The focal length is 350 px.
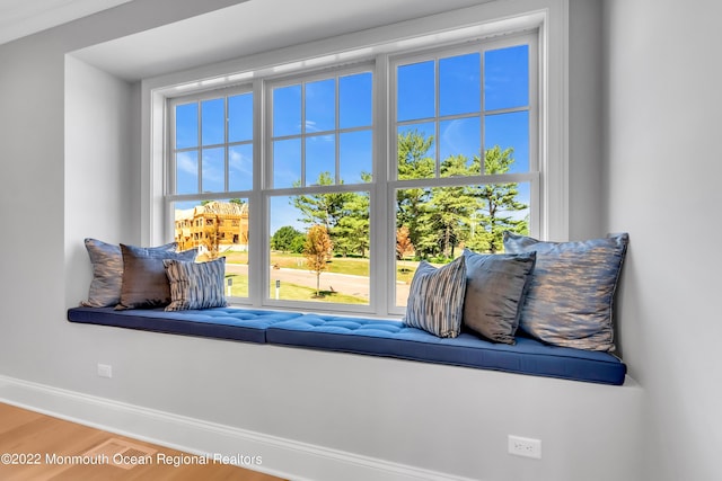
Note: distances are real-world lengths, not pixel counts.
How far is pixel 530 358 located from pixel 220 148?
2.54 metres

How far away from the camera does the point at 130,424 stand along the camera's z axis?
7.13 ft

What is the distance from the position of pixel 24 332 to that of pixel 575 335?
3634 millimetres

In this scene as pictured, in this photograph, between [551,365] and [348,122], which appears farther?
[348,122]

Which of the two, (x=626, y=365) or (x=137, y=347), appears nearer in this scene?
(x=626, y=365)

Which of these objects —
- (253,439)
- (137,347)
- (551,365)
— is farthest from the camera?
(137,347)

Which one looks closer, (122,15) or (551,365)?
(551,365)

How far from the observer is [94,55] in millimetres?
2541

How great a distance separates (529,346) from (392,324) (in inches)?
26.9

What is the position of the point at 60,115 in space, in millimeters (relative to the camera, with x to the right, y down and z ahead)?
(-2133, -888, 2514)

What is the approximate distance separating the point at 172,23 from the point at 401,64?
143 cm

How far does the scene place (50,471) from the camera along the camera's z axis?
1.77 metres

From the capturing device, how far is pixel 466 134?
2127 millimetres

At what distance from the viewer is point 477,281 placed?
1.66 meters

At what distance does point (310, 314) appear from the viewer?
2285mm

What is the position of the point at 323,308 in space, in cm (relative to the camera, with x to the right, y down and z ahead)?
(-26, 46, 241)

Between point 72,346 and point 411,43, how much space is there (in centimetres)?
302

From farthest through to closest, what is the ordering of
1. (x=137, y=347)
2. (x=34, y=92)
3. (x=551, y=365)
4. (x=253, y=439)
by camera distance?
(x=34, y=92) > (x=137, y=347) > (x=253, y=439) > (x=551, y=365)

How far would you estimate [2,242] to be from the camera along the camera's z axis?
2.75 meters

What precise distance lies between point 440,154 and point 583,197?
0.80m

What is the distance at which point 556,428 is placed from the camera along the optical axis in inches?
55.5

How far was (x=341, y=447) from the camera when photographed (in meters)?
1.70

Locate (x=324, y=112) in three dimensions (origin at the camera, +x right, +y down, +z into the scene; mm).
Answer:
(-256, -898, 2473)
